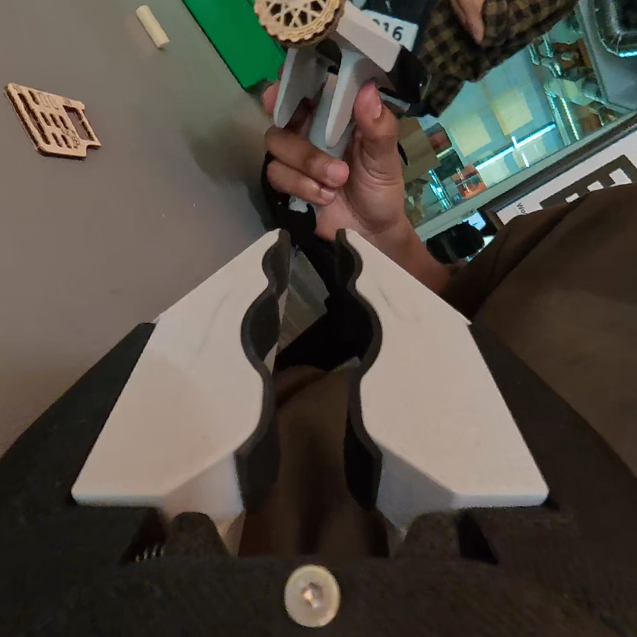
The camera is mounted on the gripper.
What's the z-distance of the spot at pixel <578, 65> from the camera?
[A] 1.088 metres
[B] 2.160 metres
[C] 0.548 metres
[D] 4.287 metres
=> [D] 4.287 metres
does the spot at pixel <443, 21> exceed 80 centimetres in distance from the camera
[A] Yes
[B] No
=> [A] Yes
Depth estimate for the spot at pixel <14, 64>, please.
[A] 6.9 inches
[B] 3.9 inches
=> [A] 6.9 inches
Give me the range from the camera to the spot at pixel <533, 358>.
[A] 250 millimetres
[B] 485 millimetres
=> [A] 250 millimetres
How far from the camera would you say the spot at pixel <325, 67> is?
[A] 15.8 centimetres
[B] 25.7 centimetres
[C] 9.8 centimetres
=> [B] 25.7 centimetres
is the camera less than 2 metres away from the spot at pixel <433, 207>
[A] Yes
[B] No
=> [B] No
